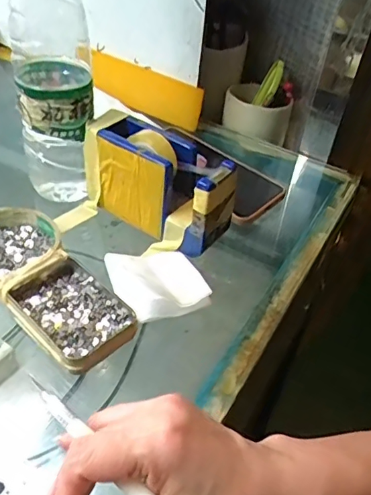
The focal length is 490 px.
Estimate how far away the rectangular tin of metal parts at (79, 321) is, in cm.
35.9
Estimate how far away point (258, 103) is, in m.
0.562
